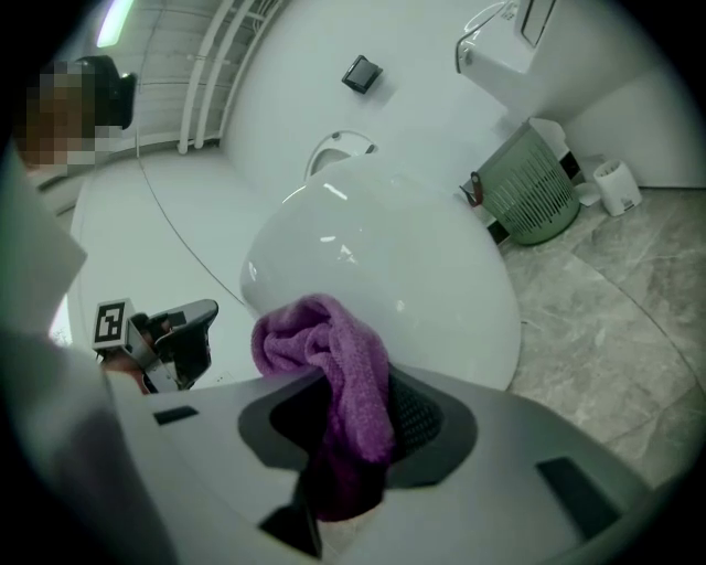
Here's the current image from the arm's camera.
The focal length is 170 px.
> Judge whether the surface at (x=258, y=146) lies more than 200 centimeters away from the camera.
no
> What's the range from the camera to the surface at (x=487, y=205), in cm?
~43.6 centimeters
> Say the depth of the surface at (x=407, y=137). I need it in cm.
~62.2 centimeters
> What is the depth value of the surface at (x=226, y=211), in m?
~0.967 meters
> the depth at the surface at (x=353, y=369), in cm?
~8.1 centimeters
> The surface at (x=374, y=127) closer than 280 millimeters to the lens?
no
